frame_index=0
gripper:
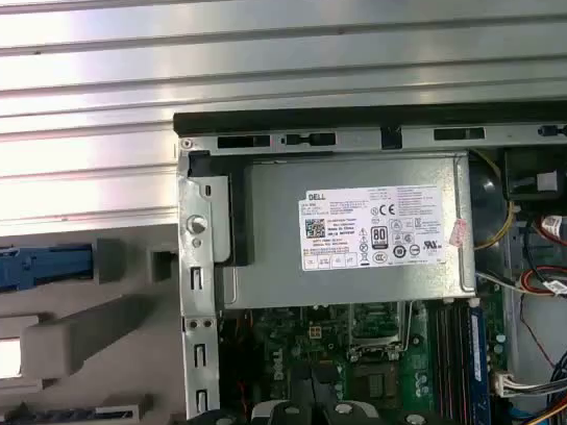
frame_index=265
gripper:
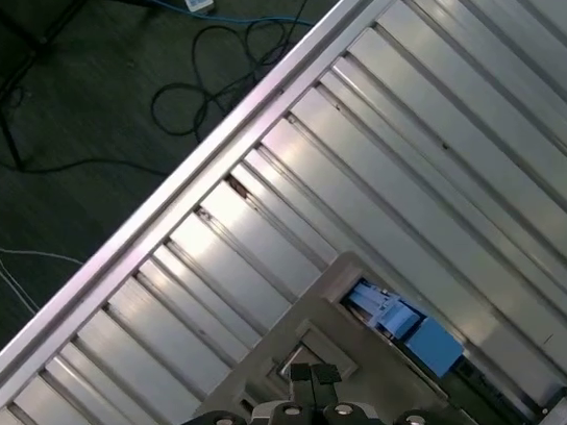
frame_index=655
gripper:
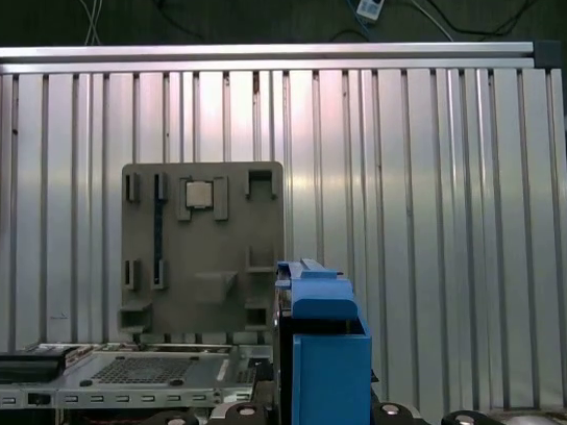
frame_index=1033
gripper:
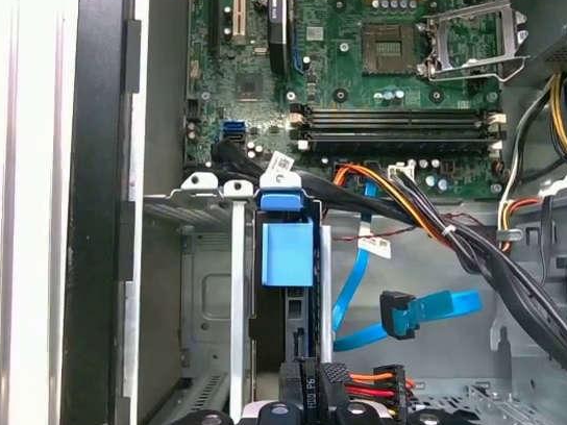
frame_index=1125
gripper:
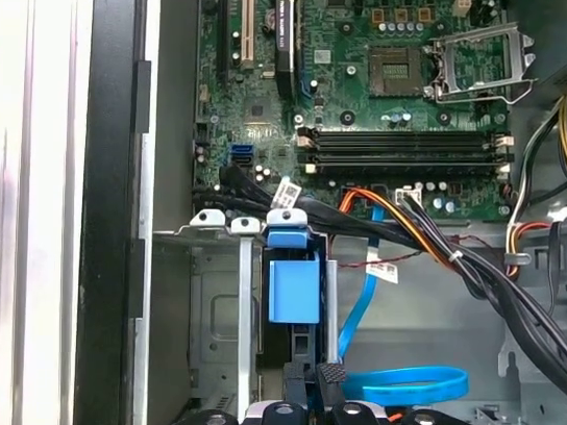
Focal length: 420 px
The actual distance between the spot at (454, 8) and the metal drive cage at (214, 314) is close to thirty-one centimetres.
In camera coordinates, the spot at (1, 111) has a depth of thirty-six centimetres.
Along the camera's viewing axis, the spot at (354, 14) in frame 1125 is thirty-four centimetres out.
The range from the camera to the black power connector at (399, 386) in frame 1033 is eighteen centimetres.
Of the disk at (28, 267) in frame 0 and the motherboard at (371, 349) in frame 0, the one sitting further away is the motherboard.
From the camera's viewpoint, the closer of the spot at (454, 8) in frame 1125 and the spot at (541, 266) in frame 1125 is the spot at (541, 266) in frame 1125.
